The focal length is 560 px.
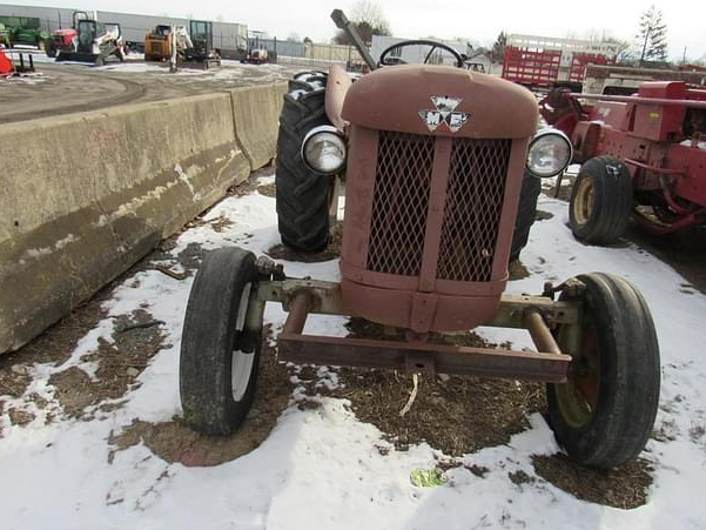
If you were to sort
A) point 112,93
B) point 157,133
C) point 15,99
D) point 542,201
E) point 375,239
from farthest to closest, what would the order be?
point 112,93
point 15,99
point 542,201
point 157,133
point 375,239

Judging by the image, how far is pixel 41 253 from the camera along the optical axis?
3099 millimetres

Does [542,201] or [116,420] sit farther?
[542,201]

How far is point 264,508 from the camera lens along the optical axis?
2.18 meters

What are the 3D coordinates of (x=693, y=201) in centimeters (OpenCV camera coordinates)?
(292, -54, 472)

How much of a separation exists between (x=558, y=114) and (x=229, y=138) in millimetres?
4908

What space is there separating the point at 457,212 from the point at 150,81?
19.8 meters

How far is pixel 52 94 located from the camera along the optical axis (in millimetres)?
13779

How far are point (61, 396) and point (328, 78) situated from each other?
9.66 feet

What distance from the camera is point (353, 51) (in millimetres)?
56451

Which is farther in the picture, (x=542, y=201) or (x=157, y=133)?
(x=542, y=201)

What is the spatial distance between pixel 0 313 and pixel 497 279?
94.1 inches

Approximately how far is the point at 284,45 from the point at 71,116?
213 ft

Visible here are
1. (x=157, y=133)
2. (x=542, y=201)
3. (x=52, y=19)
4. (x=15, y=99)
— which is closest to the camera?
(x=157, y=133)

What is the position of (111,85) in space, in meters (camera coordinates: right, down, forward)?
(-7.41, -5.51, 17.20)

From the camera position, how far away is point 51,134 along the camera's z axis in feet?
10.7

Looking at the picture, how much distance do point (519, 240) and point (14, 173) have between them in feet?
11.3

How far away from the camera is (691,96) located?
515 centimetres

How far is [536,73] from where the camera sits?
24708 mm

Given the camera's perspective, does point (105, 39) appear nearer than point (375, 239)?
No

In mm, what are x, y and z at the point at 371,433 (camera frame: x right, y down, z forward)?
(90, 802, 2640)

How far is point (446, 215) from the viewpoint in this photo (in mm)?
2188

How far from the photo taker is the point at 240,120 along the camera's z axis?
22.3 feet
